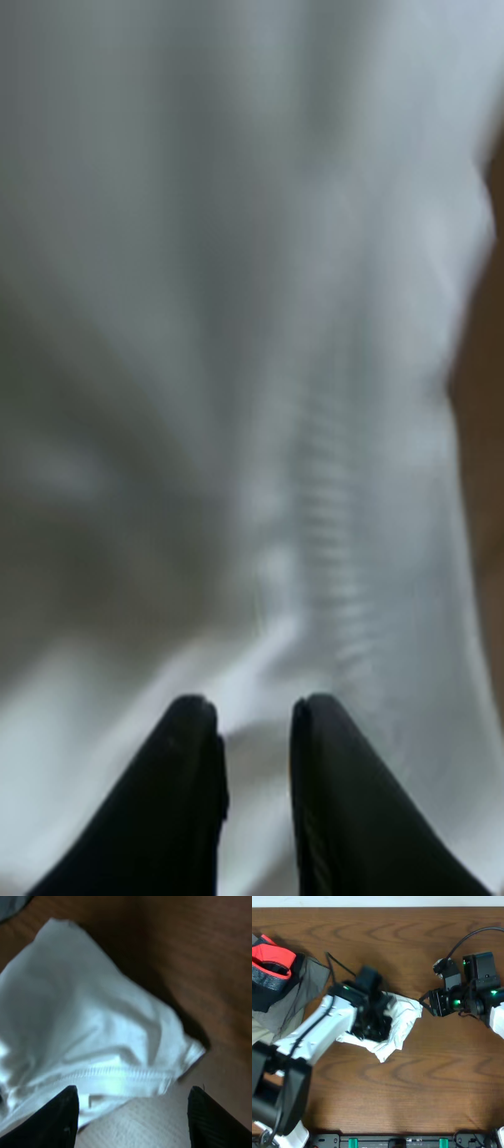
Relative to the jaws, the side-to-side position of the shirt at pixel (73, 1029) is six centimetres left.
The gripper's remaining advance to be level with the shirt at pixel (73, 1029) is thirteen centimetres.
